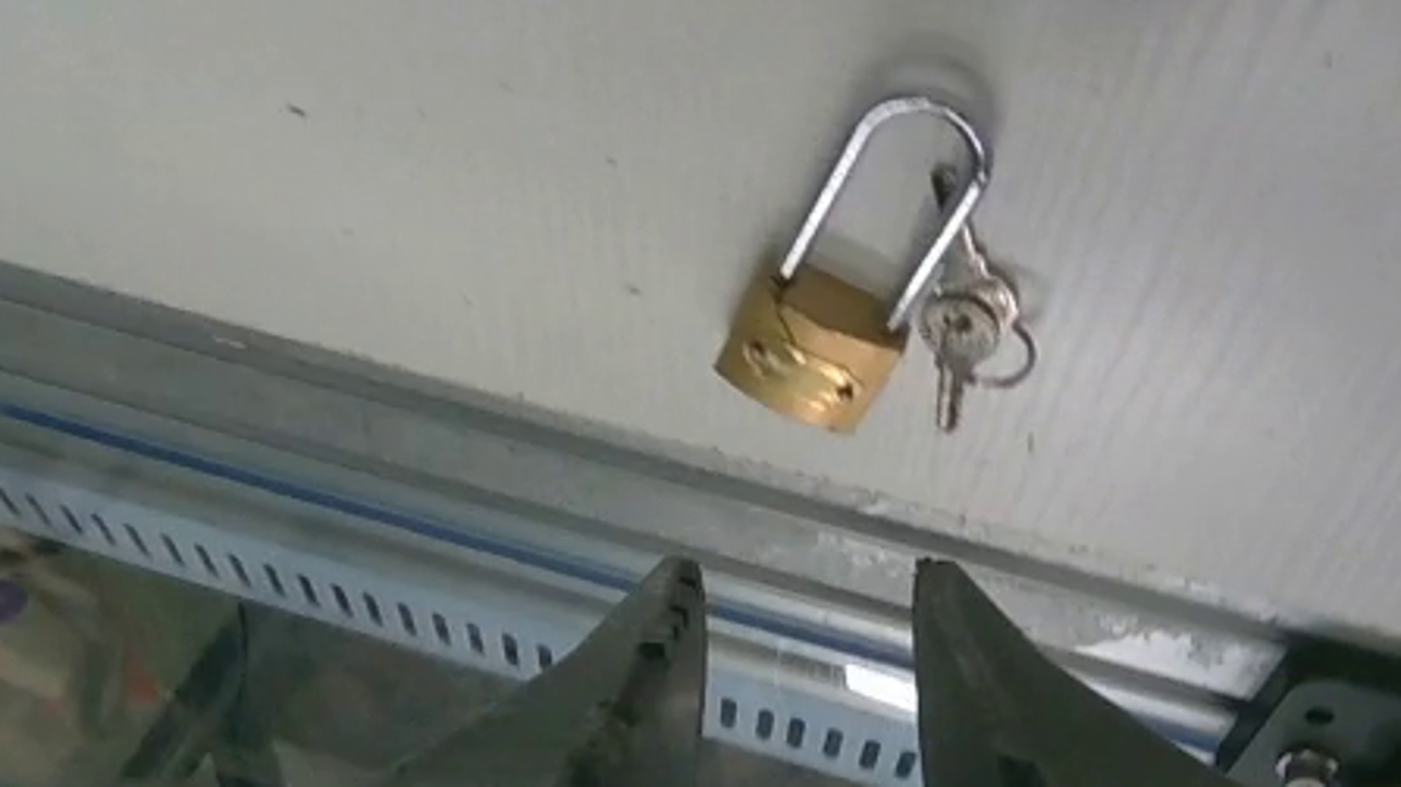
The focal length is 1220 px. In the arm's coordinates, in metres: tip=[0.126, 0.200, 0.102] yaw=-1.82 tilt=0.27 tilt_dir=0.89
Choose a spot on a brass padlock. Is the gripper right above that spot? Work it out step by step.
Brass padlock: pixel (813, 346)
Going straight down, the gripper lands at: (934, 212)
Offset right in the image: about -0.018 m
Offset up in the image: about -0.025 m
Image right, in the arm's axes = (cos(yaw), sin(yaw)) = (cos(-1.82), sin(-1.82)) = (-0.247, -0.969)
Image up, in the arm's axes = (-sin(yaw), cos(yaw)) = (0.969, -0.247)
Move = offset right * image right + offset up * image up = -0.018 * (-0.247, -0.969) + (-0.025) * (0.969, -0.247) = (-0.020, 0.024) m
New position = tip + move = (0.126, 0.200) + (-0.020, 0.024) = (0.106, 0.224) m
Length of the move = sqrt((-0.020)^2 + 0.024^2) = 0.031 m
Lined up (within 0.02 m)? 0.031 >= 0.02, so no
